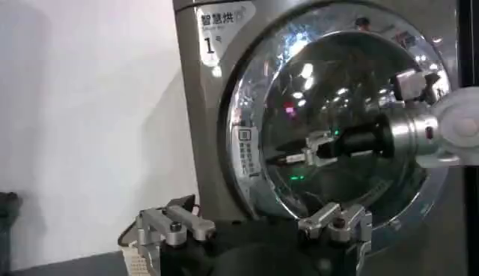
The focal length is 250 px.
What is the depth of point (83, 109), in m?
1.263
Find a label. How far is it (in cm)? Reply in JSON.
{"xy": [247, 165], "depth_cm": 52.0}
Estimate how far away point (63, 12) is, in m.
1.246
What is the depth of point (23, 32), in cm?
124.3
